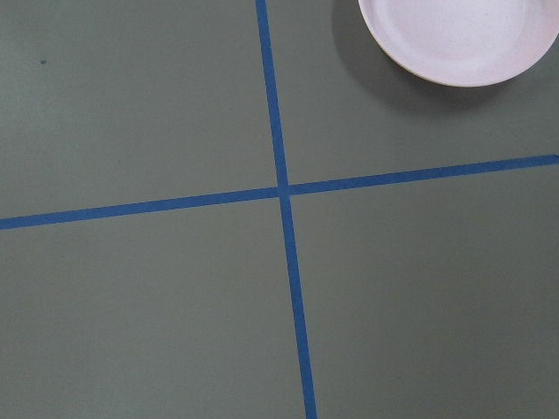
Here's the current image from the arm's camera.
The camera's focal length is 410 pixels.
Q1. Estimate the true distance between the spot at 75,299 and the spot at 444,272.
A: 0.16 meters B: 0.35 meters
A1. B

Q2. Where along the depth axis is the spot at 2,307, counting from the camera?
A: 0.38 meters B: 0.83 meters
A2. A

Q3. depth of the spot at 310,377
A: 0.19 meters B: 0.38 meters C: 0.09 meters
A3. B

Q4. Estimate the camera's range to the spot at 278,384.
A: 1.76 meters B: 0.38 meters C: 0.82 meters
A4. B

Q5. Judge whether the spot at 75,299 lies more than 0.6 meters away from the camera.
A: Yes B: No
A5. B

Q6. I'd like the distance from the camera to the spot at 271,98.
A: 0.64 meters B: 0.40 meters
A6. B

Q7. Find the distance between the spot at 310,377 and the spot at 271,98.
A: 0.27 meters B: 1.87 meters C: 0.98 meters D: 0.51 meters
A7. A

